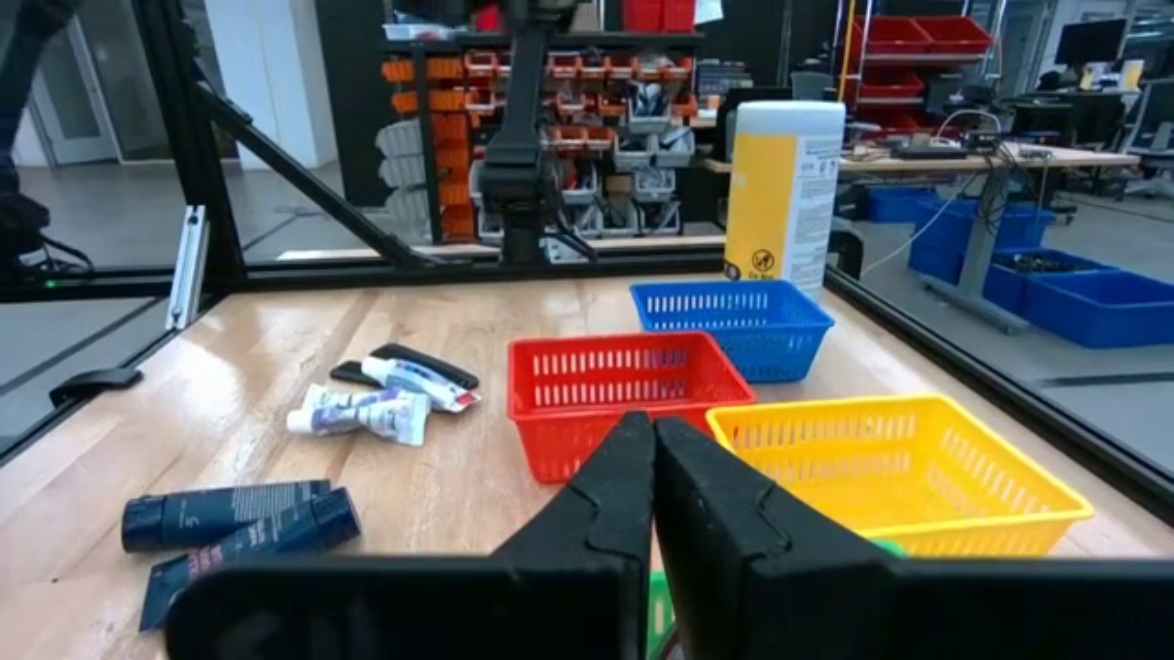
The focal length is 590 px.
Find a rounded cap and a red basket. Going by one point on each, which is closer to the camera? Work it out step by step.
Rounded cap: at (143, 506), depth ≈ 33.3 cm
Red basket: at (584, 378), depth ≈ 46.8 cm
Compare the depths: 33.3 < 46.8
Answer: rounded cap
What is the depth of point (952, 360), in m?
0.534
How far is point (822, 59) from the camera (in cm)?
350.4
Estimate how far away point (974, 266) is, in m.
2.690
